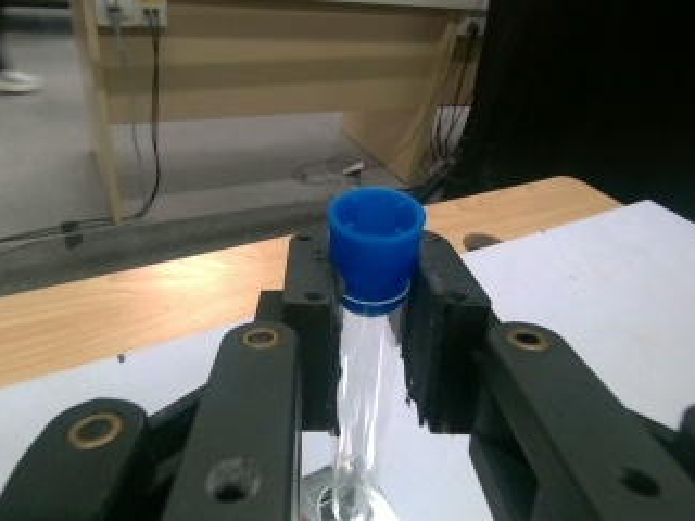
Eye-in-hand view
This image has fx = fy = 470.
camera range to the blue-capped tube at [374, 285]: 3.7 in
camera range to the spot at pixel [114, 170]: 55.3 in
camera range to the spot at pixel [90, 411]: 2.3 in
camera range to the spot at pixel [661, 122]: 44.7 in
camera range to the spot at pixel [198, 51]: 51.0 in
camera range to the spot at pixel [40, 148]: 70.5 in
